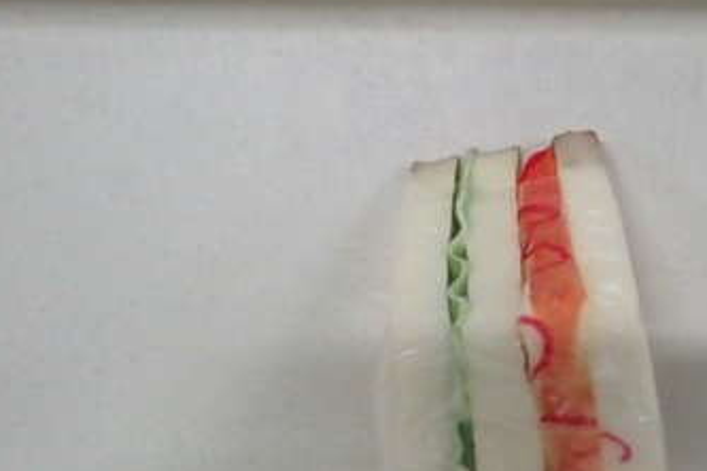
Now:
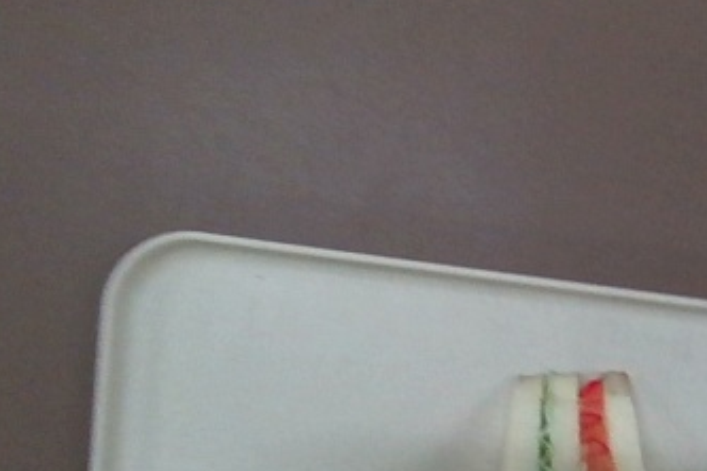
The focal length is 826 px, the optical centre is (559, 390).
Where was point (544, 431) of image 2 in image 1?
[457, 241]
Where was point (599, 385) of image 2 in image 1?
[550, 156]
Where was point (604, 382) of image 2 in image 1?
[557, 151]
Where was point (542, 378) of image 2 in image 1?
[453, 163]
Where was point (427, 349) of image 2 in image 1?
[253, 137]
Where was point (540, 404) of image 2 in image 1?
[450, 202]
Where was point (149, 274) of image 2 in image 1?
out of view
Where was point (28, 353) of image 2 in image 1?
out of view
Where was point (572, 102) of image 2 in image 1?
out of view
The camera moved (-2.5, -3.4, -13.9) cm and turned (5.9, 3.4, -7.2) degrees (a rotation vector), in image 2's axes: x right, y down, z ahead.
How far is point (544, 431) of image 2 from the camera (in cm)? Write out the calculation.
Same point in image 1: (457, 241)
Lens distortion: small
Without the rotation = (457, 241) rotated by (-5.9, -3.4, 7.2) degrees = (423, 312)
Parallax in x = 423 − 544 = -121 px
Pixels from centre = 423 − 559 = -136 px
Depth = (focal length × move right − pixels from centre × move ahead) ÷ parallax = (826 × (-2.5) − (-136) × (-13.9)) ÷ (-121) = (-2065 − 1890.4) ÷ (-121) = -3955.4 ÷ (-121) = 32.7 cm
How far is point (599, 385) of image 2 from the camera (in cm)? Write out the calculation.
Same point in image 1: (550, 156)
Lens distortion: small
Without the rotation = (550, 156) rotated by (-5.9, -3.4, 7.2) degrees = (525, 243)
Parallax in y = 243 − 385 = -142 px
Pixels from centre = 243 − 390 = -147 px
Depth = (focal length × move down − pixels from centre × move ahead) ÷ parallax = (826 × (-3.4) − (-147) × (-13.9)) ÷ (-142) = (-2808.4 − 2043.3) ÷ (-142) = -4851.7 ÷ (-142) = 34.2 cm
